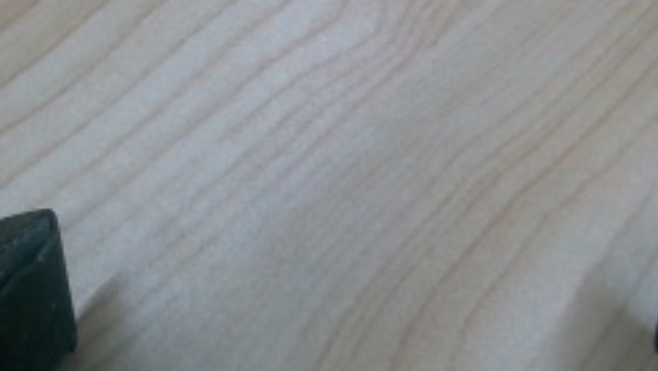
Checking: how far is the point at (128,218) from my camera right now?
10.1 centimetres
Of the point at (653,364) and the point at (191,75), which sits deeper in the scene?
The point at (191,75)
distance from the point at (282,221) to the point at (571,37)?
7.1 centimetres
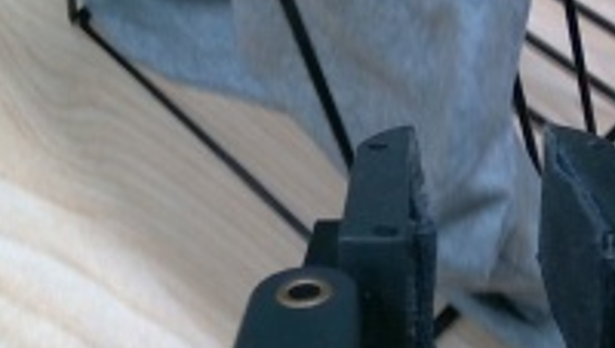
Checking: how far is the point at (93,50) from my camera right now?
27.7 centimetres
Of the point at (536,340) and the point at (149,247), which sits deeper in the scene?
The point at (149,247)
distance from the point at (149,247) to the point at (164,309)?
2.2 centimetres
